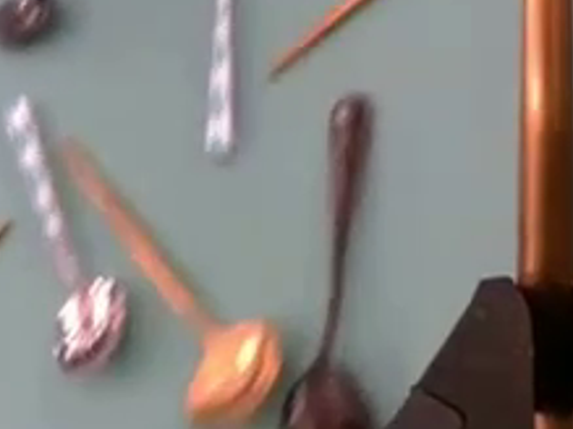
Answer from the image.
Which is farther out, the spot at pixel [168, 320] or the spot at pixel [87, 87]?
Answer:
spot at pixel [87, 87]
closer to camera: the spot at pixel [495, 124] or the spot at pixel [22, 56]?
Answer:
spot at pixel [495, 124]
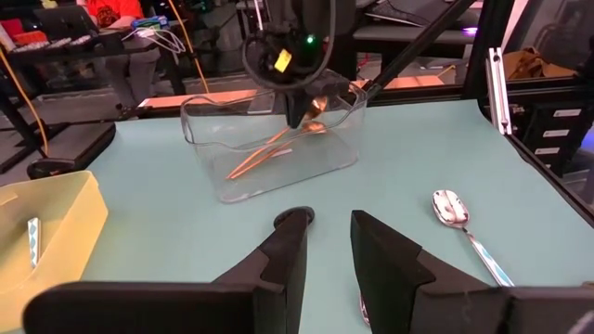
Which is farther out, the spot at pixel [43, 50] or the spot at pixel [547, 182]?
Answer:
spot at pixel [43, 50]
closer to camera: the spot at pixel [567, 125] or the spot at pixel [62, 57]?
Answer:
spot at pixel [567, 125]
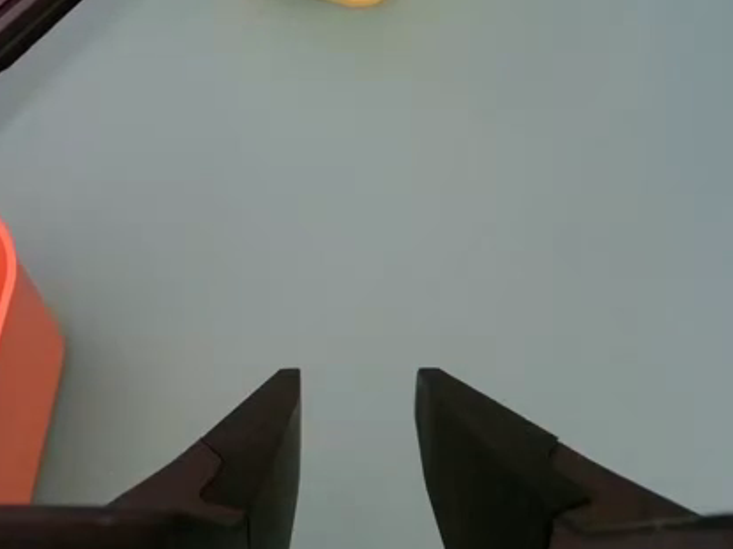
Which is farther out, the spot at pixel [454, 131] or the spot at pixel [327, 519]?
Answer:
spot at pixel [454, 131]
closer to camera: the spot at pixel [624, 165] or the spot at pixel [177, 366]?
Answer:
spot at pixel [177, 366]
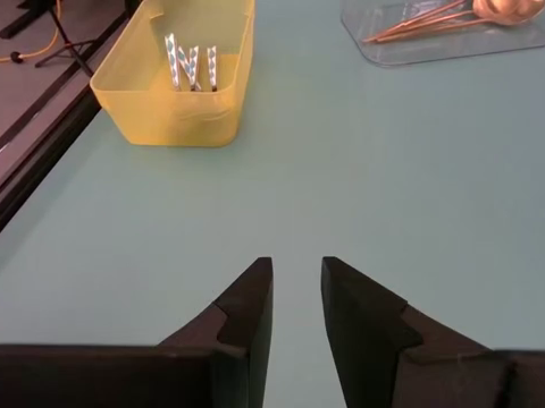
Which is farther out, the spot at pixel [181, 37] or the spot at pixel [30, 285]?
Answer:
spot at pixel [181, 37]
closer to camera: the spot at pixel [83, 304] or the spot at pixel [245, 181]?
Answer:
spot at pixel [83, 304]
